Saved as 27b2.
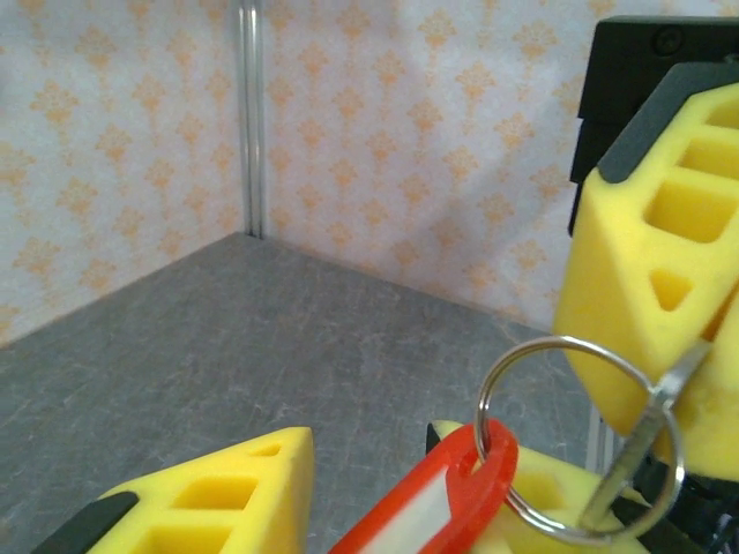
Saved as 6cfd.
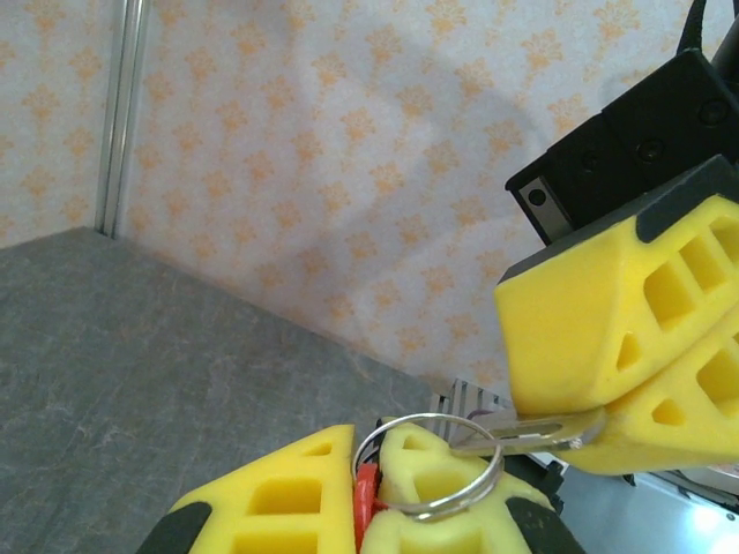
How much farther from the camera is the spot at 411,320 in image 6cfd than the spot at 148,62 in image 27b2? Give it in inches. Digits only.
5.3
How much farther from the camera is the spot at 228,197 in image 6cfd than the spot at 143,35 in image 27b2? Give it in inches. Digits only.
6.6
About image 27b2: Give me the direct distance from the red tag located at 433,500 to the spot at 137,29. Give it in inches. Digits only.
29.9
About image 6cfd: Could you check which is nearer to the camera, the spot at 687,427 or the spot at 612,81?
spot at 687,427
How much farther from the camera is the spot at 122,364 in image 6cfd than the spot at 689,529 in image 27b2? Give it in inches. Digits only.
7.3
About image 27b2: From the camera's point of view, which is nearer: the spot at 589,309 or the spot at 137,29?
spot at 589,309
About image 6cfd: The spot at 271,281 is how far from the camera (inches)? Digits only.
33.2
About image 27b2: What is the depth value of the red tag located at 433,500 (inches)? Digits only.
2.8
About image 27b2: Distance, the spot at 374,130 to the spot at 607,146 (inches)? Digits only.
27.1
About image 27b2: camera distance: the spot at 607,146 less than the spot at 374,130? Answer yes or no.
Yes
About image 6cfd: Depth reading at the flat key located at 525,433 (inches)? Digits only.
3.1
